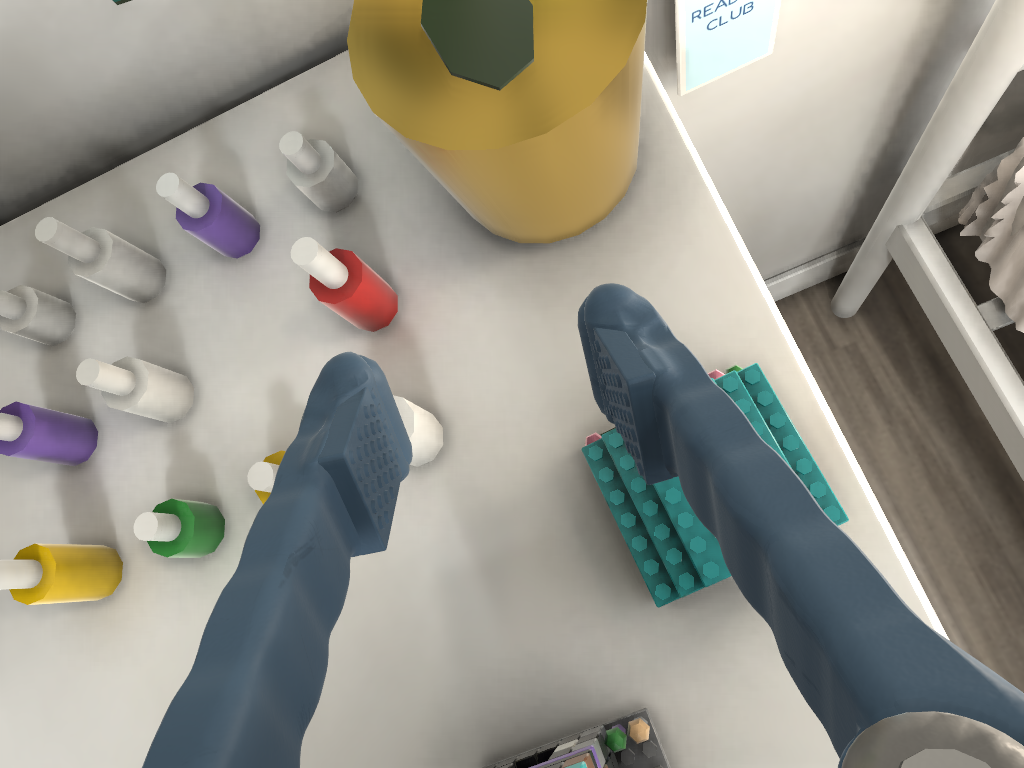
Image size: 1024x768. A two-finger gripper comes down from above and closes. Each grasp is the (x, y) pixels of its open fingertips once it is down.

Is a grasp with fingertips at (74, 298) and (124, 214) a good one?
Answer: Yes

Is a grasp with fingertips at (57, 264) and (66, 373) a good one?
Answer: No

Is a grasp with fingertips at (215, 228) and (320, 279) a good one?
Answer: No

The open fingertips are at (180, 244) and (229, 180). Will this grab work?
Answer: Yes

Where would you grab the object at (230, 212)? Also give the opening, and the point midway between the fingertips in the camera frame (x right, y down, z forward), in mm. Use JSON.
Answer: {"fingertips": [[181, 255], [240, 177]], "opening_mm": 48, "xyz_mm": [-148, -82, 360]}

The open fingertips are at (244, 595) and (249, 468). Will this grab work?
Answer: No

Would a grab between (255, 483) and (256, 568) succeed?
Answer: No

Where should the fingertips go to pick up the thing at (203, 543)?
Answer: [[186, 592], [201, 468]]

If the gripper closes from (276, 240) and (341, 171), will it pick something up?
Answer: No

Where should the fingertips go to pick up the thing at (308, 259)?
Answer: [[306, 322], [375, 238]]

